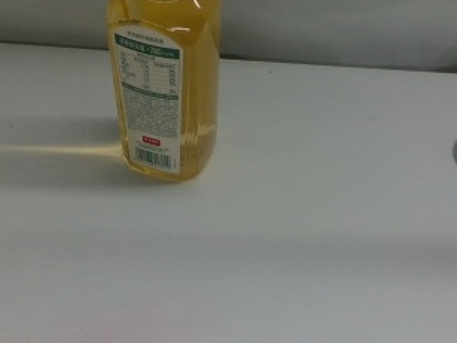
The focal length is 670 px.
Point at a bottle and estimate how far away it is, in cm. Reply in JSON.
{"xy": [165, 0], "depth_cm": 37.3}
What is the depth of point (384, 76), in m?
0.57
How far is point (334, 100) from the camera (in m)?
0.54
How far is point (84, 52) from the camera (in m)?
0.56
